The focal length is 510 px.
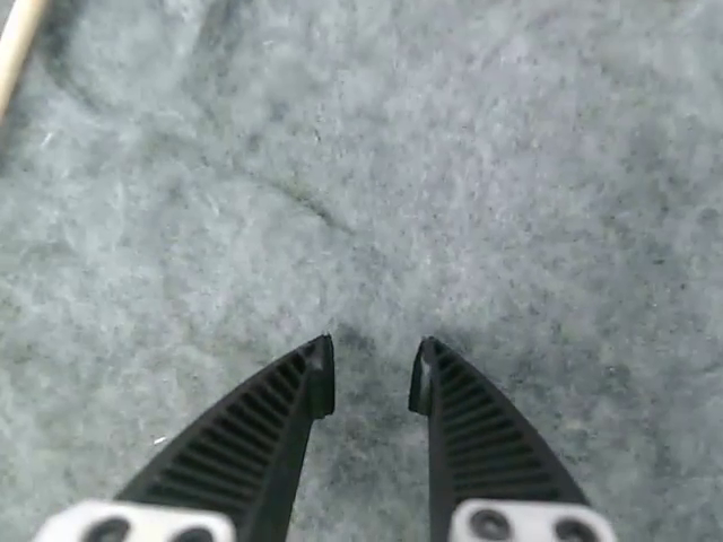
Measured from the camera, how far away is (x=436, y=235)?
0.449 ft

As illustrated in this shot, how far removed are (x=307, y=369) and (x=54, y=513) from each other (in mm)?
75

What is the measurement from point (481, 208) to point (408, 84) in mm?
40

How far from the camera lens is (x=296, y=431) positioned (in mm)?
102

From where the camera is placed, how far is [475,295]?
135 mm

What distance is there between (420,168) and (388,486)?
0.083 metres

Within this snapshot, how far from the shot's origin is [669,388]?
134 mm

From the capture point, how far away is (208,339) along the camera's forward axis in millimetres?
131

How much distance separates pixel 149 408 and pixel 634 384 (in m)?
0.124

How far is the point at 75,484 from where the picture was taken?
0.414 feet

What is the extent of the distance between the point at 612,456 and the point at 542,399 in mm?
22

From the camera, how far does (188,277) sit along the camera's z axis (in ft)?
0.435

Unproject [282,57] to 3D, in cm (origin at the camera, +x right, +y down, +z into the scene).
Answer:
(-2.0, -5.7, 14.1)

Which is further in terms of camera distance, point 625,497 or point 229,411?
point 625,497

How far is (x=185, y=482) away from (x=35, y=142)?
10.3 centimetres

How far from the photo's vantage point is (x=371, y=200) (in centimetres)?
13.7

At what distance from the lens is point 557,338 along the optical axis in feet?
0.442

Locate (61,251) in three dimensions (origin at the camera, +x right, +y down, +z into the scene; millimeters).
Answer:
(-76, -4, 132)

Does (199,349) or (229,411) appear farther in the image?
(199,349)

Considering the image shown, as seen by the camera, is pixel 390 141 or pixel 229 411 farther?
pixel 390 141

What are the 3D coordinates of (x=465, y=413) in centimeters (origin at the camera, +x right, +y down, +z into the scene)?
(2.1, 2.9, 9.9)
